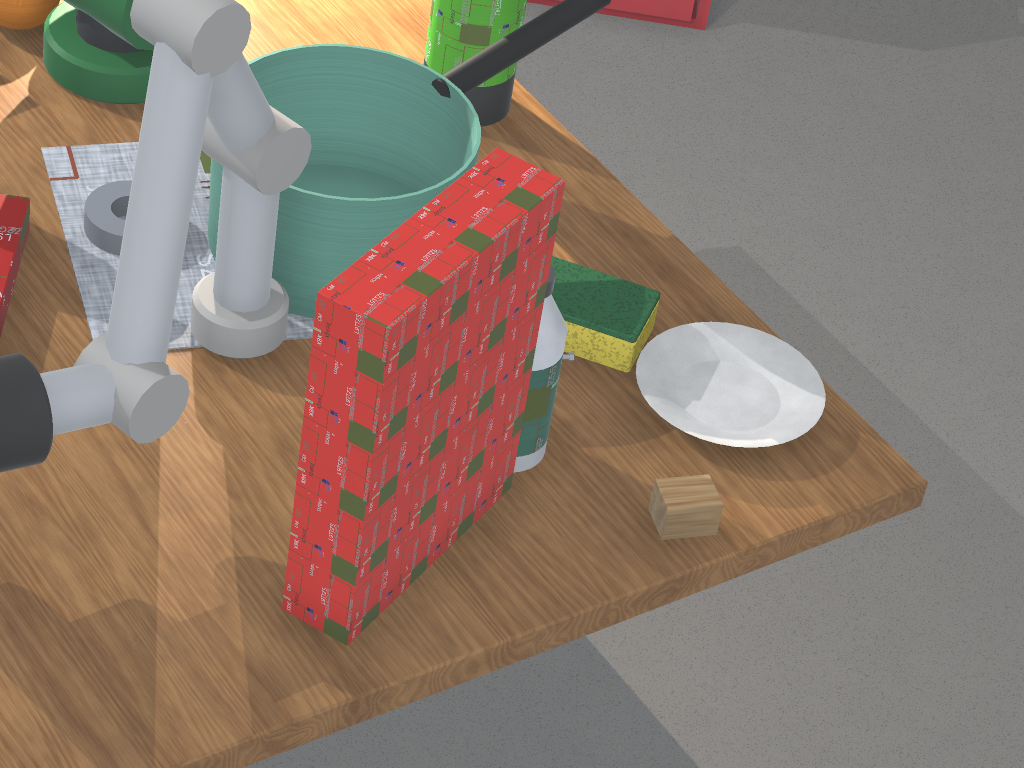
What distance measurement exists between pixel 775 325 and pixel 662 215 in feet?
0.840

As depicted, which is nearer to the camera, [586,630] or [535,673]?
[586,630]

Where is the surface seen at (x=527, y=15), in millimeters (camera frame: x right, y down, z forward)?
(23, -544, 4167)

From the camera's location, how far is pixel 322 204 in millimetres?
2030

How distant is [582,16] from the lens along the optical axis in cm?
222.4

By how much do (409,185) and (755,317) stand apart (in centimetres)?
29.5

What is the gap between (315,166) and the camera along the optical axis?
7.347ft

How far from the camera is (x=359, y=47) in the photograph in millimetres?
2177

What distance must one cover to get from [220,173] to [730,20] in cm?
225.0

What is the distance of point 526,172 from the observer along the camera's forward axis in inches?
71.50

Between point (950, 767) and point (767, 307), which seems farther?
point (767, 307)

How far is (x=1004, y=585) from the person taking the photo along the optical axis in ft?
11.018

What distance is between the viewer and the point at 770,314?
3698 millimetres

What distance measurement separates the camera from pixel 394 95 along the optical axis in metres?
2.195

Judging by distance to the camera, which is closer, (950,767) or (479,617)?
(479,617)

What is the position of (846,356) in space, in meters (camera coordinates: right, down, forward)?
(0.433, -0.036, 3.652)

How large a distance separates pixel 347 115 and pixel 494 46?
129 mm
